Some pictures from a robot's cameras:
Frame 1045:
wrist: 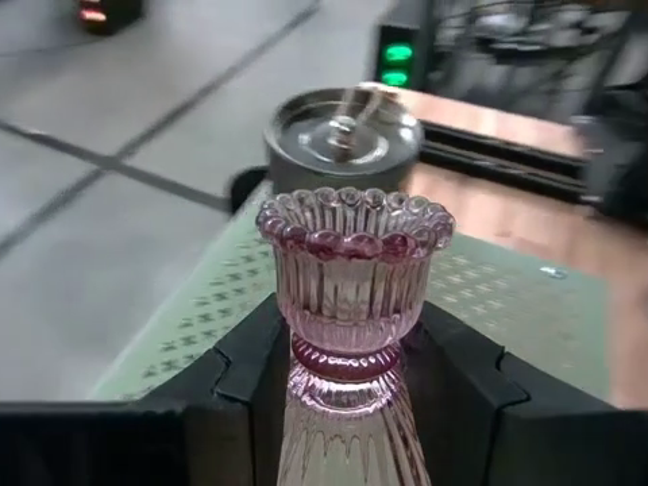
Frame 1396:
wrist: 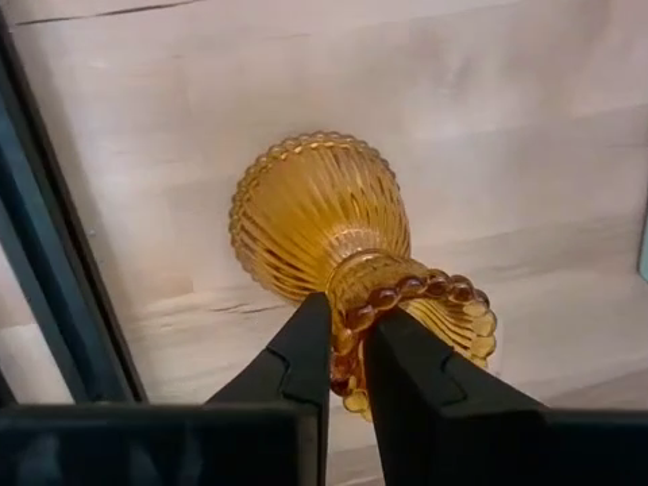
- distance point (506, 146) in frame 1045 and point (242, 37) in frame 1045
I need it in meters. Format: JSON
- {"result_m": 2.81}
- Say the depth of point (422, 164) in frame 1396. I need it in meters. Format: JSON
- {"result_m": 0.17}
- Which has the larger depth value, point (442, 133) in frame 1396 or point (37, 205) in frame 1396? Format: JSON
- {"result": "point (442, 133) in frame 1396"}
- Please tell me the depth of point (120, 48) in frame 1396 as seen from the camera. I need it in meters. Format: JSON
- {"result_m": 0.14}
